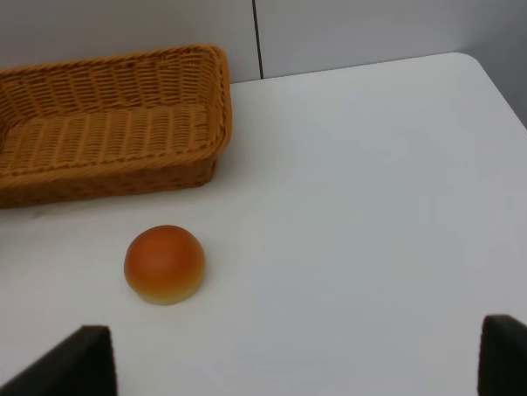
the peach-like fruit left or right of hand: left
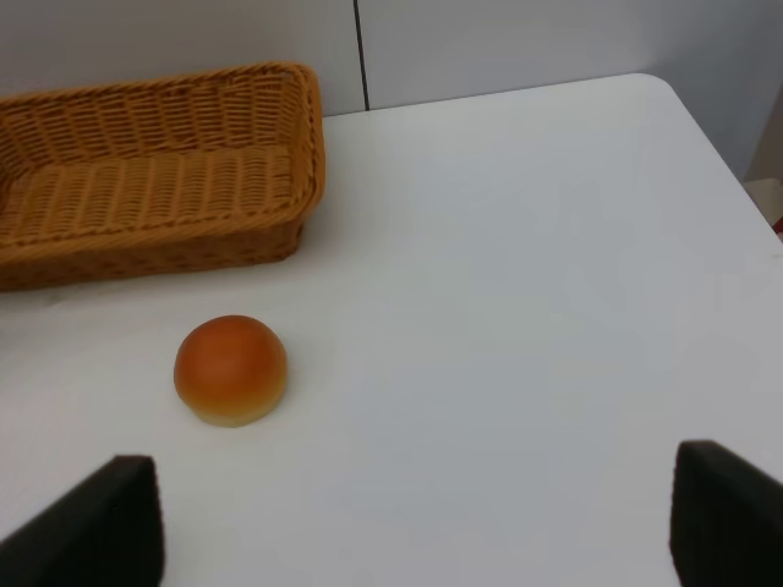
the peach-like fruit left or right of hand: left
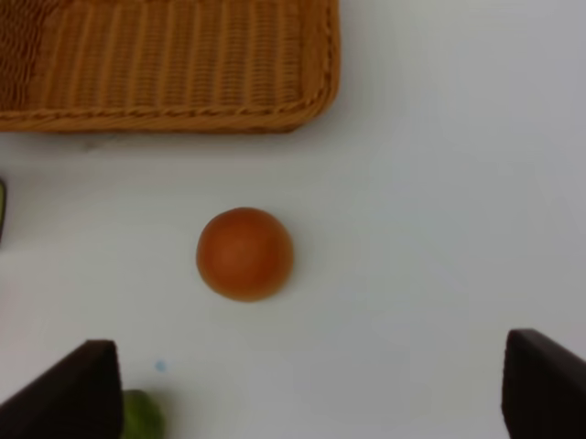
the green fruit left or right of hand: left
